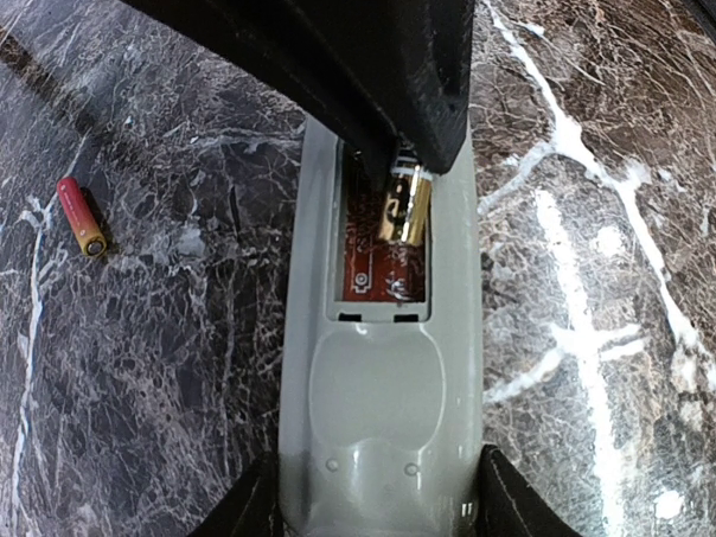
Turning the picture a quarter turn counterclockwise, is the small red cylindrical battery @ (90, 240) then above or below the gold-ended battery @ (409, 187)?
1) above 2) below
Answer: 2) below
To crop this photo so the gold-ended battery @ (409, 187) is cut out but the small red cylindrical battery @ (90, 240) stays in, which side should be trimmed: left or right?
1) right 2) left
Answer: 1) right
